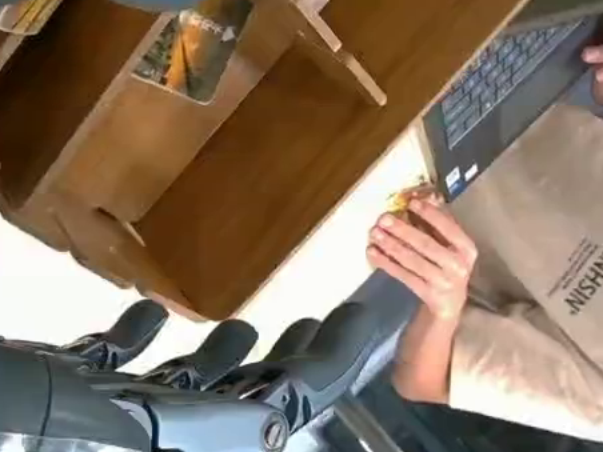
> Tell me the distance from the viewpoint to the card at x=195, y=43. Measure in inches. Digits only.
7.9
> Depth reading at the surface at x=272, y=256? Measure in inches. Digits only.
7.7
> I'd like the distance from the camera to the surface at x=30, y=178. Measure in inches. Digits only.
5.9
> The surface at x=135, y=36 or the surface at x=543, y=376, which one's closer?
surface at x=135, y=36
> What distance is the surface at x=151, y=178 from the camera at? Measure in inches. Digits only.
8.6
